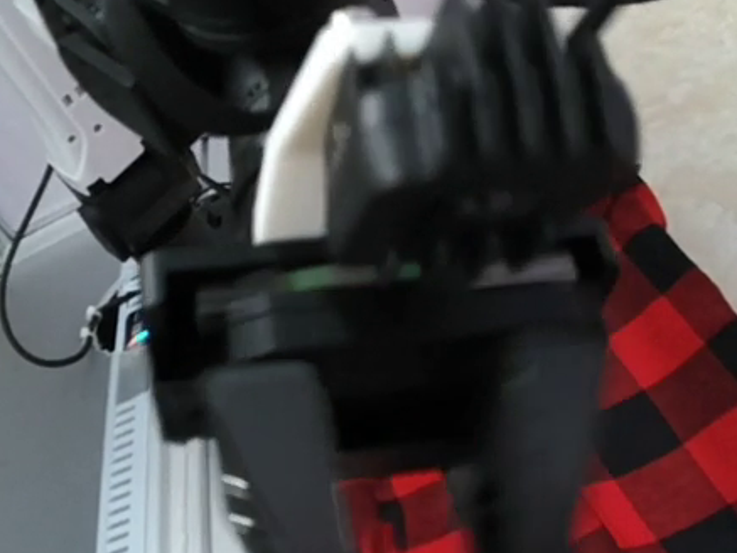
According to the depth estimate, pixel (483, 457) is 16cm from the camera.
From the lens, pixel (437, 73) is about 10cm away.
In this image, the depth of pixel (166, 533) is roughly 52cm.
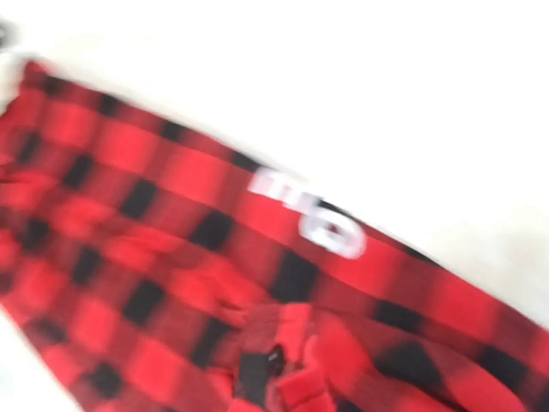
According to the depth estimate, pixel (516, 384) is 24cm from the camera.
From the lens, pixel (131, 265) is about 35cm away.
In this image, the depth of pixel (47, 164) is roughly 41cm.
